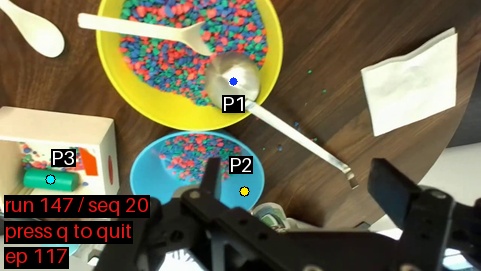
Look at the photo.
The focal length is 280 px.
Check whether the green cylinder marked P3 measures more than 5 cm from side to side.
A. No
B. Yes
A

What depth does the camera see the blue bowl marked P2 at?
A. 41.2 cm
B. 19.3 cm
A

